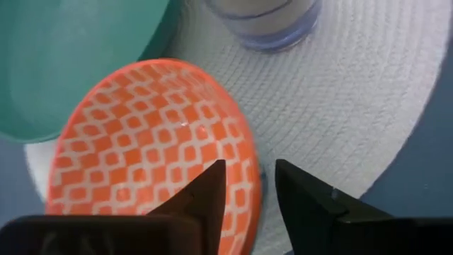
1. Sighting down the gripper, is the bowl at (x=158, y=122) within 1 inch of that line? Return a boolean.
False
